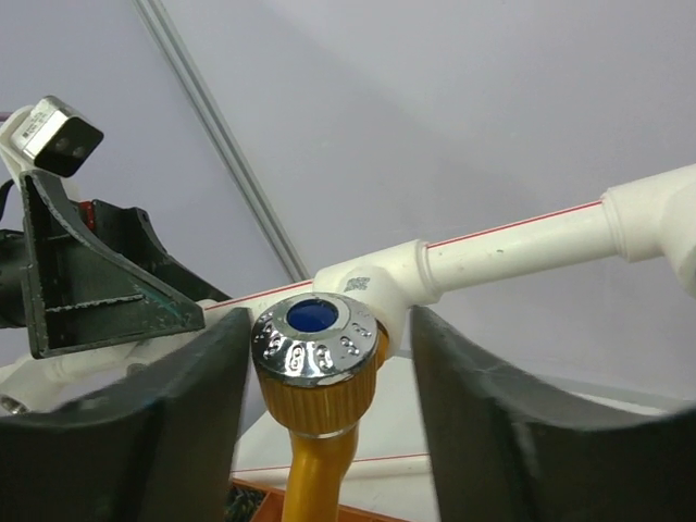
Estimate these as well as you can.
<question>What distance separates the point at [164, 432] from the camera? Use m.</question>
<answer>Approximately 0.073 m</answer>
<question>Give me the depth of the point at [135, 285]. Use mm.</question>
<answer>Approximately 250 mm</answer>
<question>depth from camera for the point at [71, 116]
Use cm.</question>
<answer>Approximately 28.5 cm</answer>
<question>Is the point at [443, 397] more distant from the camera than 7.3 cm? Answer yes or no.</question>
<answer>Yes</answer>
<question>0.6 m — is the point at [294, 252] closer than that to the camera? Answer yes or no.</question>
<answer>No</answer>
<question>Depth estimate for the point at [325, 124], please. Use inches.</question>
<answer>Approximately 27.1 in</answer>
